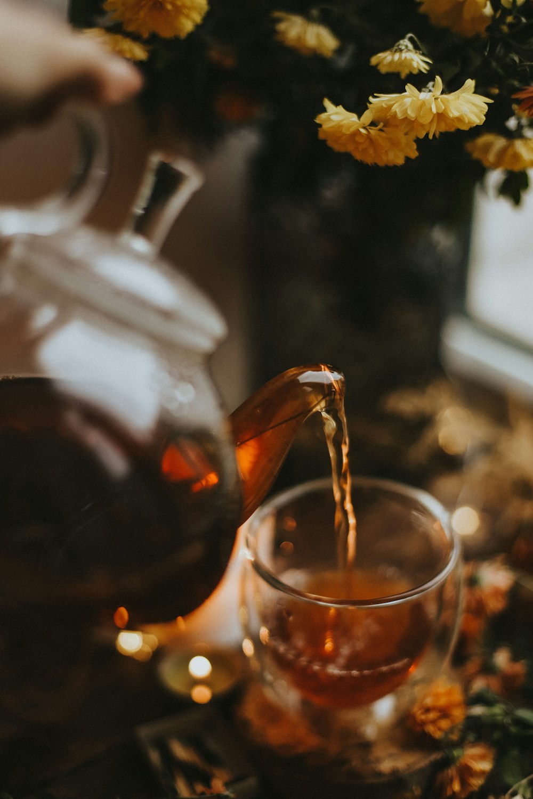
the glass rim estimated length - 7.6 centimeters
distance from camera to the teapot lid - 36.7 centimeters
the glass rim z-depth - 40.6 centimeters
